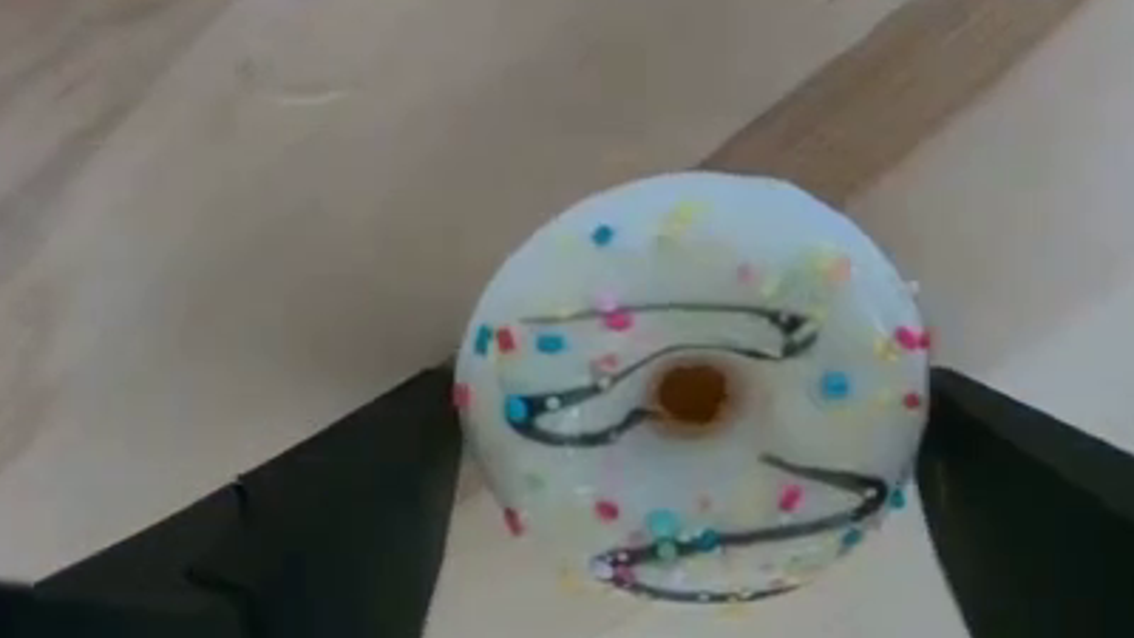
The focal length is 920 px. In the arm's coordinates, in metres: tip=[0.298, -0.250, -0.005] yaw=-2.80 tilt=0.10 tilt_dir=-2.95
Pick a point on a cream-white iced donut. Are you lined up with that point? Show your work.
Cream-white iced donut: pixel (693, 418)
Spot straight below the gripper: (692, 416)
Error right in the picture ≈ -0.003 m
Error up in the picture ≈ 0.007 m
Picture right, in the arm's axes = (cos(yaw), sin(yaw)) = (cos(-2.80), sin(-2.80)) = (-0.942, -0.335)
Picture up, in the arm's axes = (-sin(yaw), cos(yaw)) = (0.335, -0.942)
Move = error right × picture right + error up × picture up = -0.003 × (-0.942, -0.335) + 0.007 × (0.335, -0.942) = (0.005, -0.006) m
Target = tip + move = (0.298, -0.250) + (0.005, -0.006) = (0.303, -0.256) m
Length of the move = √(0.005² + (-0.006)²) = 0.008 m
Lined up (within 0.02 m)? 0.008 < 0.02, so yes
